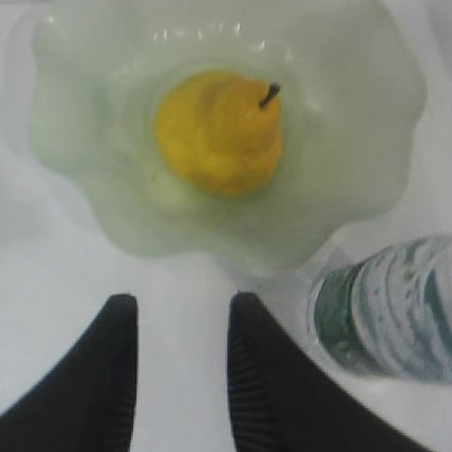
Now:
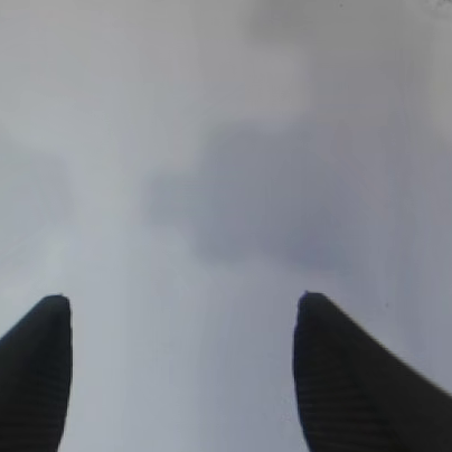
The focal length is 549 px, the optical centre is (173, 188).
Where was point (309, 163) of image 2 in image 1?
out of view
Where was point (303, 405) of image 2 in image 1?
on the gripper
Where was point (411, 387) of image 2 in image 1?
on the gripper
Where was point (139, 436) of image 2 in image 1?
out of view
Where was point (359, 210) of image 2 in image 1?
out of view
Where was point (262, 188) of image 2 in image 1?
out of view
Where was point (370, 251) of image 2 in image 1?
out of view
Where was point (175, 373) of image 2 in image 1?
out of view
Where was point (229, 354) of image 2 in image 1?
out of view
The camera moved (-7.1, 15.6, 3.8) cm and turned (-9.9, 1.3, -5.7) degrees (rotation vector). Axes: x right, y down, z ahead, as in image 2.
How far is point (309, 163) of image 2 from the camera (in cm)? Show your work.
Match in image 1: out of view, so can't triangulate
Depth by eye ≈ 26.7 cm
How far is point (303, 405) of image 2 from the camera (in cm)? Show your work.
Match in image 1: it moves with the camera, so can't triangulate
Depth by eye ≈ 11.2 cm
